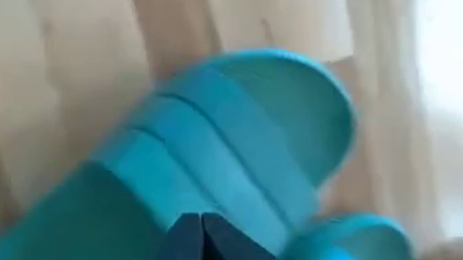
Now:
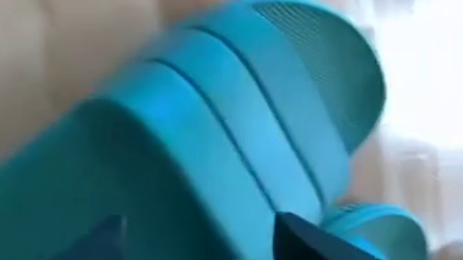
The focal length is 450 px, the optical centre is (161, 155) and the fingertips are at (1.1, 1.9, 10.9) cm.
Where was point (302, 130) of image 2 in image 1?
[265, 170]
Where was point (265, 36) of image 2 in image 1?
[229, 94]
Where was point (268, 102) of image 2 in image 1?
[232, 151]
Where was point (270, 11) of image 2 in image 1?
[239, 68]
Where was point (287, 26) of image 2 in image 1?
[253, 80]
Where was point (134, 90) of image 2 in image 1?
[119, 154]
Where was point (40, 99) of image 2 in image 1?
[60, 151]
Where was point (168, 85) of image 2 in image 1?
[144, 148]
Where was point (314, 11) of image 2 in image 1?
[280, 62]
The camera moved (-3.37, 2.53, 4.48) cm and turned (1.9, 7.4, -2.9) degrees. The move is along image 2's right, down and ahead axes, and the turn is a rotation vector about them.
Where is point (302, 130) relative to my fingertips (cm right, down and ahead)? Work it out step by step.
In image 1: (265, 170)
Lens distortion: small
With the camera's turn undone = (265, 170) rotated by (-1.9, -7.4, 2.9) degrees = (204, 188)
Shift in x = 204 - 302 = -98 px
Pixels from centre = 204 - 161 = 43 px
Depth = (focal length * move right - pixels from centre * move ahead) / shift = (450 * (-3.37) - 43 * 4.48) / (-98) = (-1516.5 - 192.64) / (-98) = -1709.14 / (-98) = 17.4 cm
Right of the camera = (x - centre x) * depth / focal length = (302 - 161) * 17.4 / 450 = 5.5 cm
Down from the camera = (y - centre y) * depth / focal length = (130 - 155) * 17.4 / 450 = -1.0 cm
From the fingertips = (right, down, depth) - fingertips = (5.5, -1.0, 17.4) - (1.1, 1.9, 10.9) = (4.4, -2.9, 6.5) cm
Between the fingers? no
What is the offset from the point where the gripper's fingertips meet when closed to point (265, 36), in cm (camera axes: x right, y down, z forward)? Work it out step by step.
In image 1: (229, 94)
Lens distortion: small
With the camera's turn undone = (229, 94) rotated by (-1.9, -7.4, 2.9) degrees = (173, 112)
Shift in x = 173 - 265 = -92 px
Pixels from centre = 173 - 161 = 12 px
Depth = (focal length * move right - pixels from centre * move ahead) / shift = (450 * (-3.37) - 12 * 4.48) / (-92) = (-1516.5 - 53.76) / (-92) = -1570.26 / (-92) = 17.1 cm
Right of the camera = (x - centre x) * depth / focal length = (265 - 161) * 17.1 / 450 = 4.0 cm
Down from the camera = (y - centre y) * depth / focal length = (36 - 155) * 17.1 / 450 = -4.5 cm
From the fingertips = (right, down, depth) - fingertips = (4.0, -4.5, 17.1) - (1.1, 1.9, 10.9) = (2.9, -6.4, 6.2) cm
Between the fingers? no
